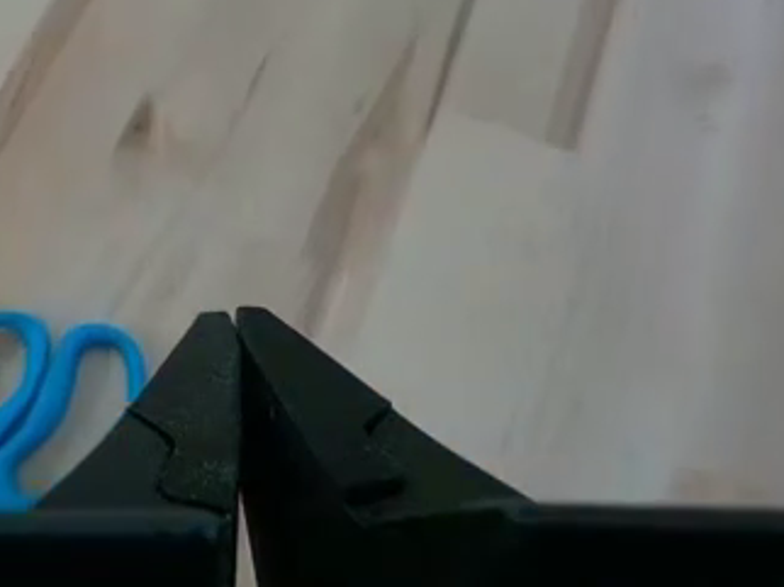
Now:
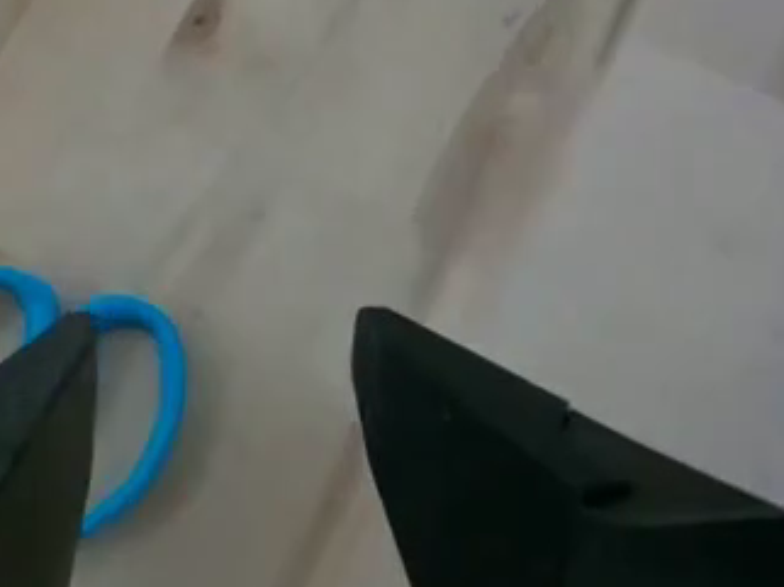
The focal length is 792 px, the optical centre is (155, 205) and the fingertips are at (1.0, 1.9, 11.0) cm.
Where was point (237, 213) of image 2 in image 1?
[175, 257]
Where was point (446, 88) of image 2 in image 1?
[318, 158]
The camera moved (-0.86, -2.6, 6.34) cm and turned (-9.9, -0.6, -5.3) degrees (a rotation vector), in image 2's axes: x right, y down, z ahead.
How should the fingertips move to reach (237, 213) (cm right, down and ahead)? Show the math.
In image 1: (175, 257)
Lens distortion: small
Corrected for the turn = (175, 257) rotated by (9.9, 0.6, 5.3) degrees = (185, 122)
Parallax in y = 122 − 213 = -91 px
Pixels from centre = 122 − 205 = -83 px
Depth = (focal length × move down − pixels from centre × move ahead) ÷ parallax = (792 × (-2.6) − (-83) × 6.34) ÷ (-91) = (-2059.2 − (-526.22)) ÷ (-91) = -1532.98 ÷ (-91) = 16.8 cm
Right of the camera = (x − centre x) × depth ÷ focal length = (237 − 155) × 16.8 ÷ 792 = 1.7 cm
Down from the camera = (y − centre y) × depth ÷ focal length = (213 − 205) × 16.8 ÷ 792 = 0.2 cm
Offset = (right, down, depth) − fingertips = (1.7, 0.2, 16.8) − (1.0, 1.9, 11.0) = (0.7, -1.7, 5.8) cm
Is that point where the fingertips would close? no
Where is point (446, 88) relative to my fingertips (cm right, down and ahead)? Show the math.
In image 1: (318, 158)
Lens distortion: small
Corrected for the turn = (318, 158) rotated by (9.9, 0.6, 5.3) degrees = (341, 34)
Parallax in x = 341 − 446 = -105 px
Pixels from centre = 341 − 155 = 186 px
Depth = (focal length × move right − pixels from centre × move ahead) ÷ parallax = (792 × (-0.86) − 186 × 6.34) ÷ (-105) = (-681.12 − 1179.24) ÷ (-105) = -1860.36 ÷ (-105) = 17.7 cm
Right of the camera = (x − centre x) × depth ÷ focal length = (446 − 155) × 17.7 ÷ 792 = 6.5 cm
Down from the camera = (y − centre y) × depth ÷ focal length = (88 − 205) × 17.7 ÷ 792 = -2.6 cm
Offset = (right, down, depth) − fingertips = (6.5, -2.6, 17.7) − (1.0, 1.9, 11.0) = (5.5, -4.5, 6.7) cm
Is that point where the fingertips would close? no
